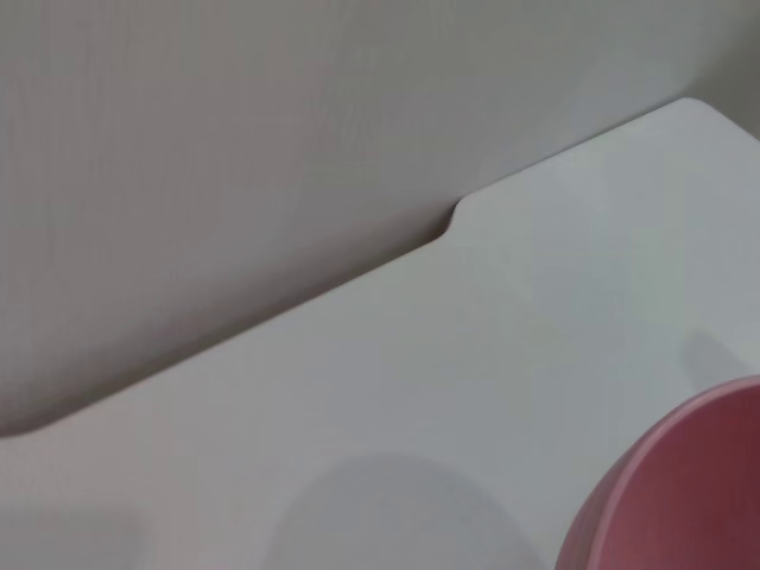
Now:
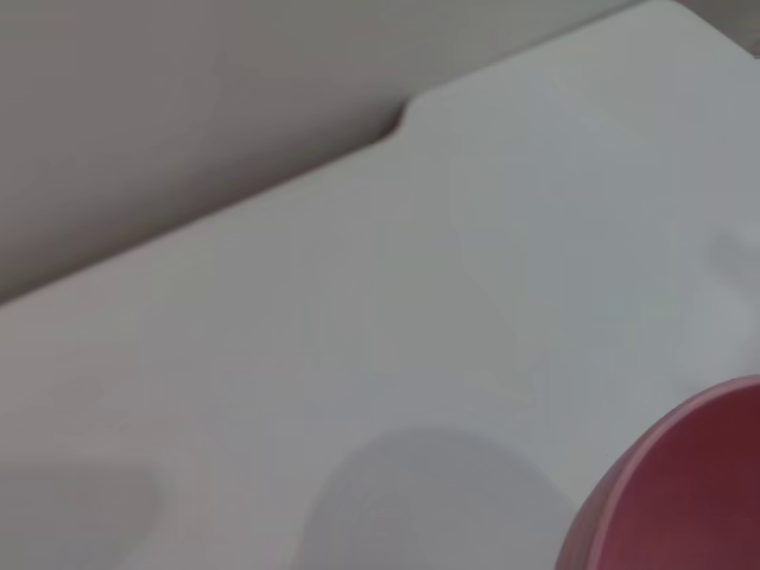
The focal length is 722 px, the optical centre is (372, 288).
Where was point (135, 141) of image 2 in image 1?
[230, 252]
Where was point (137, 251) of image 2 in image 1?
[224, 344]
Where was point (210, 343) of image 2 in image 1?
[288, 430]
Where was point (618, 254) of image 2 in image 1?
[651, 350]
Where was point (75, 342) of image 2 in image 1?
[174, 427]
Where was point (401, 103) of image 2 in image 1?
[453, 205]
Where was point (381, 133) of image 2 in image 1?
[434, 234]
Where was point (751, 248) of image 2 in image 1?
out of view
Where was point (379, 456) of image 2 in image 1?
[437, 539]
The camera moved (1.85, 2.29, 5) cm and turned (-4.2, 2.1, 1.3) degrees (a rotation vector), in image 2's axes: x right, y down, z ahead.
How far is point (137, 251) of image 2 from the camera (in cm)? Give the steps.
Match in image 1: (224, 344)
Lens distortion: small
Without the rotation = (224, 344) rotated by (4.2, -2.1, -1.3) degrees = (197, 295)
Shift in x = 197 − 137 = 60 px
Pixels from centre = 197 − 372 = -175 px
Depth = (focal length × move right − pixels from centre × move ahead) ÷ shift = (722 × 1.85 − (-175) × 5) ÷ 60 = (1335.7 − (-875)) ÷ 60 = 2210.7 ÷ 60 = 36.8 cm
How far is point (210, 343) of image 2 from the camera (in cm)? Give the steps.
Match in image 1: (288, 430)
Lens distortion: small
Without the rotation = (288, 430) rotated by (4.2, -2.1, -1.3) degrees = (265, 378)
Shift in x = 265 − 210 = 55 px
Pixels from centre = 265 − 372 = -107 px
Depth = (focal length × move right − pixels from centre × move ahead) ÷ shift = (722 × 1.85 − (-107) × 5) ÷ 55 = (1335.7 − (-535)) ÷ 55 = 1870.7 ÷ 55 = 34.0 cm
